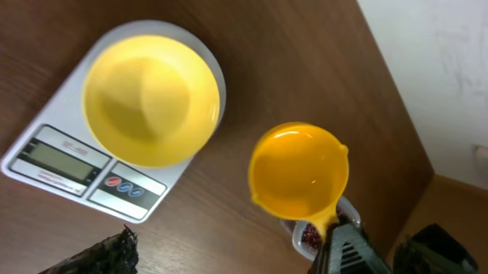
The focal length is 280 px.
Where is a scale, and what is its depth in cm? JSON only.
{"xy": [56, 159], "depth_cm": 27.3}
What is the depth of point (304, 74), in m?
0.452
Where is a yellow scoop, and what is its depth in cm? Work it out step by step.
Location: (299, 167)
Endpoints: (279, 216), (322, 129)
Size in the image = √((322 - 279)² + (216 - 129)²) = 97 px
Actual size ≈ 6.5 cm
Distance from the camera = focal length · actual size / size in the image = 280 · 6.5 / 97 = 18.8 cm
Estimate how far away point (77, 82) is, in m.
0.262
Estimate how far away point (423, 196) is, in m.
0.859
